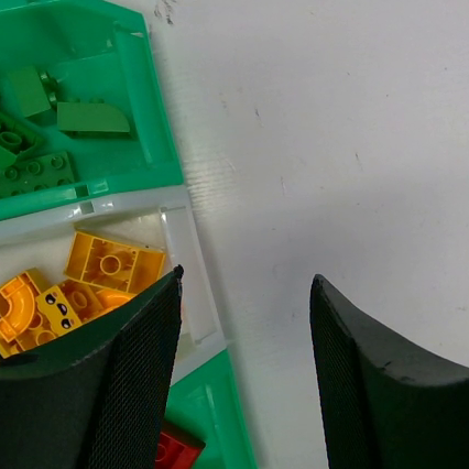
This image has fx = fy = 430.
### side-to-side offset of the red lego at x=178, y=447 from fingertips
It comes to 5.4cm left.

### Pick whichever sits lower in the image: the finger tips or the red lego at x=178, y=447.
The red lego at x=178, y=447 is lower in the image.

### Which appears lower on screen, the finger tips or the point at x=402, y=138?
In the image, the finger tips appear lower than the point at x=402, y=138.

